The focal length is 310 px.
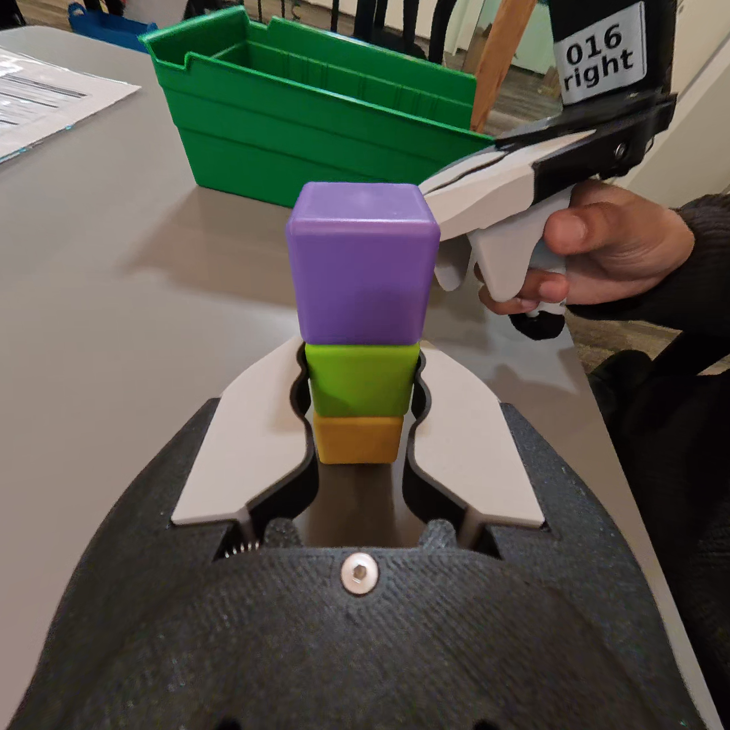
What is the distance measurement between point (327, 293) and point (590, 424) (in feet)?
0.760

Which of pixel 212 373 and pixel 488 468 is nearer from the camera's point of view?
pixel 488 468

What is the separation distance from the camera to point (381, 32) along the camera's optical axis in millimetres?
1727

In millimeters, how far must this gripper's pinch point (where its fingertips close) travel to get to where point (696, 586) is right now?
239

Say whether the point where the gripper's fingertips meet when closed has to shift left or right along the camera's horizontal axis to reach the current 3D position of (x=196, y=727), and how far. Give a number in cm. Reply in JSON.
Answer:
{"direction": "left", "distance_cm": 1.9}

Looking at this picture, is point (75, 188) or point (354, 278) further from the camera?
point (75, 188)

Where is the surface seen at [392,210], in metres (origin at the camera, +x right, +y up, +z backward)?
(0.007, 0.042, -0.083)

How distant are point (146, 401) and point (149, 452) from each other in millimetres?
31

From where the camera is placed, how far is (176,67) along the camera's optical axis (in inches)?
8.84

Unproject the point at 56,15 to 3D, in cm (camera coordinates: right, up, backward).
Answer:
(-253.5, 287.3, -252.0)

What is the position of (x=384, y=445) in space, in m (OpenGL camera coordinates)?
(0.010, -0.039, -0.147)

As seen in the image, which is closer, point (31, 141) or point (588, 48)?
point (588, 48)

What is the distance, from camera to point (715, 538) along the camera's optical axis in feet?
0.611

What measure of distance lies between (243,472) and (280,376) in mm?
38

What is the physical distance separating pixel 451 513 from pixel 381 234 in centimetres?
6.9

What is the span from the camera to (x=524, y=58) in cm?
451.0

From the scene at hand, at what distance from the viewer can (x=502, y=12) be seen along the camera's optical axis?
1897 millimetres

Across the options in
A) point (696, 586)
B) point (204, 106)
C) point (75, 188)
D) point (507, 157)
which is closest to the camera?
point (507, 157)

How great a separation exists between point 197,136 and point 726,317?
1.432 feet

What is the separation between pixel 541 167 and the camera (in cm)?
11.6

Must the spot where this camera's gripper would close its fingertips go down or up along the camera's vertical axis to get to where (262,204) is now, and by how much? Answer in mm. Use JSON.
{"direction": "up", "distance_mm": 151}

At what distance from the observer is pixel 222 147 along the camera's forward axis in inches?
10.63

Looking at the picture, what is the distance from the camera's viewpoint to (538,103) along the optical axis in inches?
161.87

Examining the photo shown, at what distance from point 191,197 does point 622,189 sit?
336 mm

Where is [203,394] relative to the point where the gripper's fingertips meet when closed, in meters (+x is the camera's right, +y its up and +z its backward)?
(-0.095, -0.027, -0.039)

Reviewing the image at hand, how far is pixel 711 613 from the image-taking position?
167 mm

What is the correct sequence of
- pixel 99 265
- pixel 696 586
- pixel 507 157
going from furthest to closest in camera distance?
1. pixel 99 265
2. pixel 696 586
3. pixel 507 157
